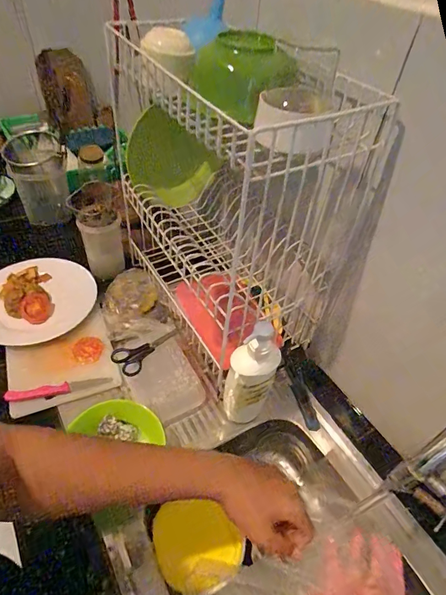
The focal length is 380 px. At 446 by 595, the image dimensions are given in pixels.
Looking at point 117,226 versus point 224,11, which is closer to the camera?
point 224,11

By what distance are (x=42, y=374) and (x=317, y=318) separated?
1.783ft

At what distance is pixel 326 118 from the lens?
383mm

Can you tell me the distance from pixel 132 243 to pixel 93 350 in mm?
265

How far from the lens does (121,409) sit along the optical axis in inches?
24.85

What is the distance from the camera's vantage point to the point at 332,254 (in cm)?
61.1

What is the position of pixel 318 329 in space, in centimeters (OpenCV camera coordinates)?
(18.7, 6.2, 74.0)

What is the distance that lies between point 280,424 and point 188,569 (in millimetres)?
269

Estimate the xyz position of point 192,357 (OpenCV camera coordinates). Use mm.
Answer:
(-60, 118, 738)

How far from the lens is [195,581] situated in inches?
22.98

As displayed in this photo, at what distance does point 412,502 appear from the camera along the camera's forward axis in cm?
59.5

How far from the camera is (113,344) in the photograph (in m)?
0.759

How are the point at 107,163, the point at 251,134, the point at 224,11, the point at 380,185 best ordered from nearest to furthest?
the point at 251,134 < the point at 380,185 < the point at 224,11 < the point at 107,163

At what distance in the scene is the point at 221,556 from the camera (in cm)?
59.2

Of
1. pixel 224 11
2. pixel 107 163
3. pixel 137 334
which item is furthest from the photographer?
pixel 107 163

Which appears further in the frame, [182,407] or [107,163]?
[107,163]

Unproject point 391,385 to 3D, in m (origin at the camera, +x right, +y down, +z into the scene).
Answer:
(0.328, 0.172, 0.733)

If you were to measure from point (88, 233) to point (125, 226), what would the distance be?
82mm

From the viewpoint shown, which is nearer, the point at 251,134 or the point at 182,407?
the point at 251,134

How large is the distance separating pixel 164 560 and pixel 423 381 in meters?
0.552

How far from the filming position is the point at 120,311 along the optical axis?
783 mm

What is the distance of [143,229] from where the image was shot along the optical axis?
34.04 inches

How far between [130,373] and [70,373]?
0.456ft
